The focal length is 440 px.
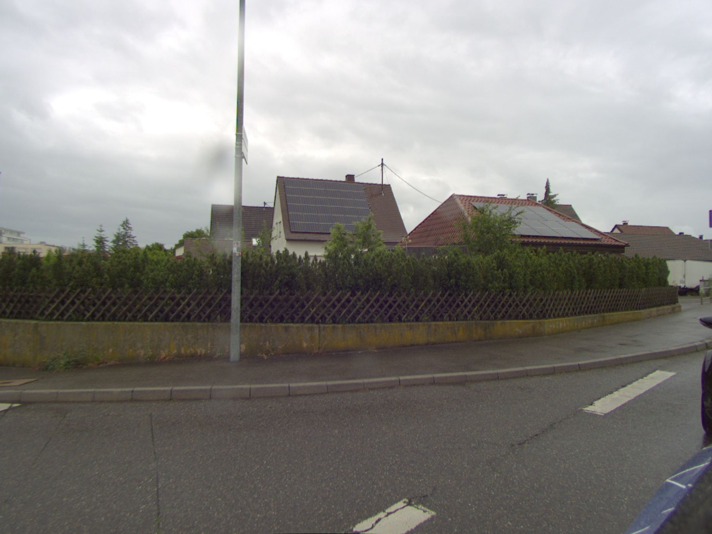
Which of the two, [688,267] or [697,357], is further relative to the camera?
[688,267]

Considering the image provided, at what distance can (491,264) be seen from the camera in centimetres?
952

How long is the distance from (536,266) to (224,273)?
675 cm

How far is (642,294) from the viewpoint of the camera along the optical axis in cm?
1277

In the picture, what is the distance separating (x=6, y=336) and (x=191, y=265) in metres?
3.47

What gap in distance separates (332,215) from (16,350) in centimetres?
2541

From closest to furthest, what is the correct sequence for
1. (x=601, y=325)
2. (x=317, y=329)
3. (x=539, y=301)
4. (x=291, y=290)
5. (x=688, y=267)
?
(x=317, y=329), (x=291, y=290), (x=539, y=301), (x=601, y=325), (x=688, y=267)

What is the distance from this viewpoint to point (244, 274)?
8.22m

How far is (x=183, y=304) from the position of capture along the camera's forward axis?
301 inches

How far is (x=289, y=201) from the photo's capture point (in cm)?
3178

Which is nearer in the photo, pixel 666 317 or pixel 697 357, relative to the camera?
pixel 697 357

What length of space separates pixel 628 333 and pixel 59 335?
37.2 ft

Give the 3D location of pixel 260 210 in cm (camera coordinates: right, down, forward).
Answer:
(-1173, -663, 5308)

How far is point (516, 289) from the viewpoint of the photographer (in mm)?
9694

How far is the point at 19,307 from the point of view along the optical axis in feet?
25.1

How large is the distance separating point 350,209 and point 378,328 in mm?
25306

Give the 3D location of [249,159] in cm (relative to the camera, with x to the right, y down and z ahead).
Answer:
(-185, -181, 757)

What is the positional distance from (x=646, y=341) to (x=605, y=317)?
7.81ft

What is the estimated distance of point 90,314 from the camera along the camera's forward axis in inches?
295

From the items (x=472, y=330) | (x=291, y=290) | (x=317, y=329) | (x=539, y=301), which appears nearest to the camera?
(x=317, y=329)

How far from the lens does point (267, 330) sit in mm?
7680

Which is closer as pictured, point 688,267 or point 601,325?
point 601,325

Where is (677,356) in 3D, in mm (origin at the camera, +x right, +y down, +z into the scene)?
(5468, 1471, 7970)
